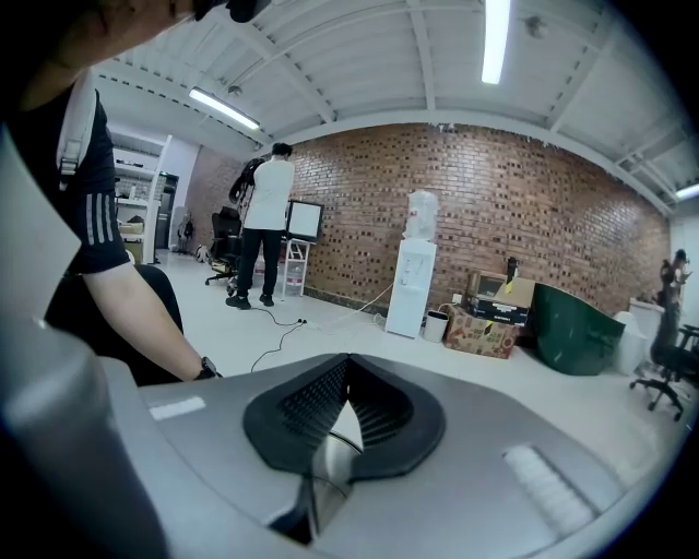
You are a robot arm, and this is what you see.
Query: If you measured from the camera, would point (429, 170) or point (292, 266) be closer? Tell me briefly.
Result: Closer: point (429, 170)
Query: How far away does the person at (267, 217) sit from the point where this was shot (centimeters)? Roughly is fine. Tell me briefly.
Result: I'd estimate 137cm.
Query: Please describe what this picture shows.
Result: The picture shows a wide-angle view of a room with a brick wall, in which one person stands with their back to the camera and another is close by at the left, with office chairs, boxes and other items along the walls.
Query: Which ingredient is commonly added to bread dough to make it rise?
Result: Yeast
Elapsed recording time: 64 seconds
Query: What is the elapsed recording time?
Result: 64 seconds
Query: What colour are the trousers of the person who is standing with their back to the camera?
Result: The trousers are black.
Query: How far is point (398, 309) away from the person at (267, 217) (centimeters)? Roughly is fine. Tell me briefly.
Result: About 143cm apart.
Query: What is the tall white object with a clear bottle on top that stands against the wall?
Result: It is a water dispenser.
